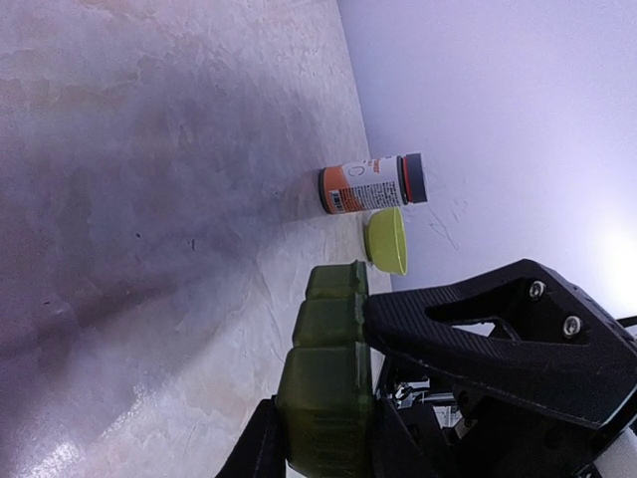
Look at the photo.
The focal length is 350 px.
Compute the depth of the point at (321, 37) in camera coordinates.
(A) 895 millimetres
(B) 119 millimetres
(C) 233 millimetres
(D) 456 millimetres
D
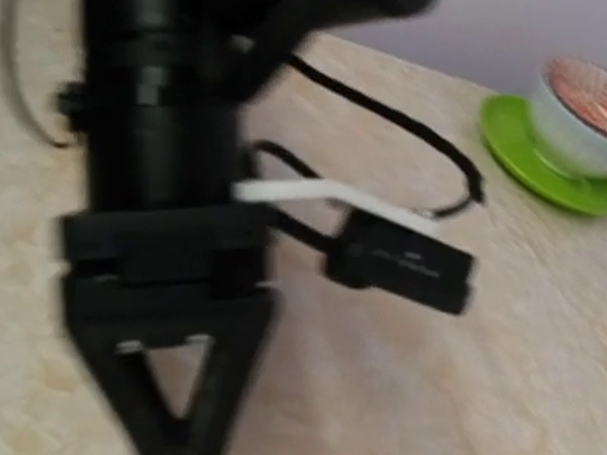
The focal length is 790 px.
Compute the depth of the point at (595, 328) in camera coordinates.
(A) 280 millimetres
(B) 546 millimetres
B
